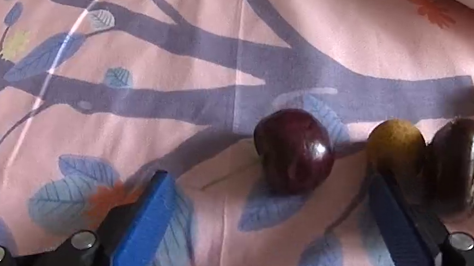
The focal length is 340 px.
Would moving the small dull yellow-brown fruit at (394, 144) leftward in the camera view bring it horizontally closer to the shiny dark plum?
Yes
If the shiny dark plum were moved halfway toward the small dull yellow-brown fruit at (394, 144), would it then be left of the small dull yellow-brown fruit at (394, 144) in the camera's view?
Yes
